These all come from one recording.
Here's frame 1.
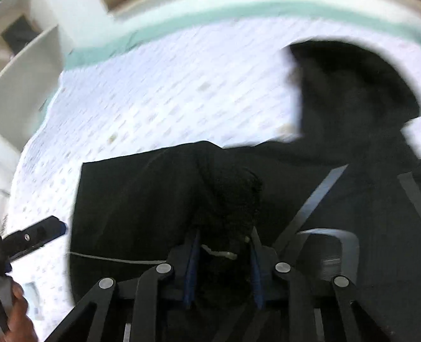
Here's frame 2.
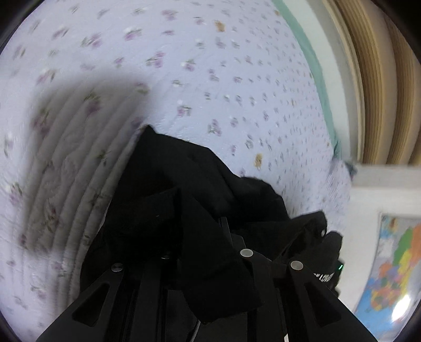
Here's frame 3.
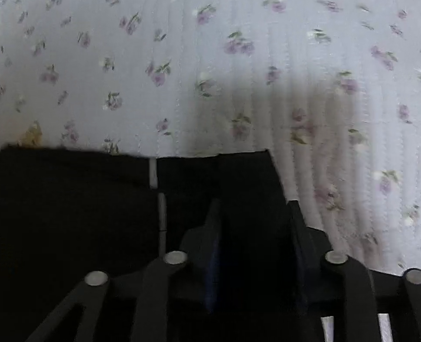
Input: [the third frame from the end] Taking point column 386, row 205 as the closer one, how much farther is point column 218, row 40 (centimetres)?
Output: 32.5 centimetres
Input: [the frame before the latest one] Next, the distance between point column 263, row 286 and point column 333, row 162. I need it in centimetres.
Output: 91.2 centimetres
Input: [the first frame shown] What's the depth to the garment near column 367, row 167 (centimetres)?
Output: 21.1 centimetres
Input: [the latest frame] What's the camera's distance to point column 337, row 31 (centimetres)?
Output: 14.7 centimetres
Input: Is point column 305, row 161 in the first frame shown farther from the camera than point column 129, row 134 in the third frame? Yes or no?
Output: yes
